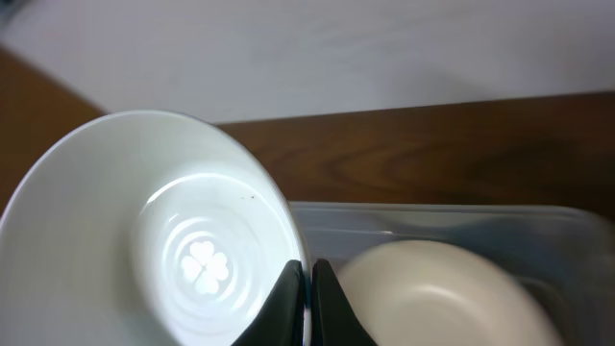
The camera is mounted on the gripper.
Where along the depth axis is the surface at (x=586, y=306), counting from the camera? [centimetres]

26.4

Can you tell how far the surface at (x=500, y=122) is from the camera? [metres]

0.379

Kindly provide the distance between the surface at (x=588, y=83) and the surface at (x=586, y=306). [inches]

9.0

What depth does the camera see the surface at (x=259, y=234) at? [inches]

5.0

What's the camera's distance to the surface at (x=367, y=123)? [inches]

19.1

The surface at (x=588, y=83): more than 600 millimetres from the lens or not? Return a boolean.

False

